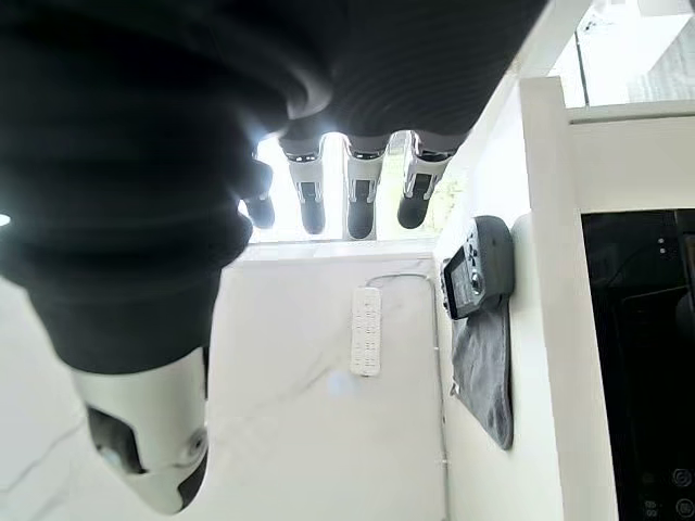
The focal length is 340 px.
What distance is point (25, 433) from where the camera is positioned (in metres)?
0.92

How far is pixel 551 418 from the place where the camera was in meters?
0.29

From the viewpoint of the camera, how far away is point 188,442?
7.6 cm

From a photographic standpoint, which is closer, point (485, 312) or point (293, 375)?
point (485, 312)

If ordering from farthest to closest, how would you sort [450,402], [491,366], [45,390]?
[45,390]
[450,402]
[491,366]

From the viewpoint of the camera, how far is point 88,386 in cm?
6.3

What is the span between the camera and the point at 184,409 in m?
0.07

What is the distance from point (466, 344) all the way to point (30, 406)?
44.20 inches

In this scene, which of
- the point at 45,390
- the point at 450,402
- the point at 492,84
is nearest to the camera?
the point at 492,84

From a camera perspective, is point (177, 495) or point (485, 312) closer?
point (177, 495)

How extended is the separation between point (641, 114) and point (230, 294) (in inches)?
33.34

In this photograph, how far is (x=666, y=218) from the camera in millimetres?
314

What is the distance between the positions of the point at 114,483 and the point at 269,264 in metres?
0.69

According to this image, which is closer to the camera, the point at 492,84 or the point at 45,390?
the point at 492,84

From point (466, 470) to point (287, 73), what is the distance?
741 mm

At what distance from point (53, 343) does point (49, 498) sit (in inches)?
47.90

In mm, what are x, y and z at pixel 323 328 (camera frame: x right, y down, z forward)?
(-20, 131, 876)

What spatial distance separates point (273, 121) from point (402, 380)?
0.83 meters

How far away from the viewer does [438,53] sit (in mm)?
68

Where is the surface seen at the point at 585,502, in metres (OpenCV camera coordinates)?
(0.208, 0.183, 0.278)

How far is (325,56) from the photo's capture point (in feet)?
0.21

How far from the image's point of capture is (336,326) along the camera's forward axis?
871 mm

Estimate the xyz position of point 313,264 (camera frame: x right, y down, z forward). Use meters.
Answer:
(-0.046, -0.034, 0.897)
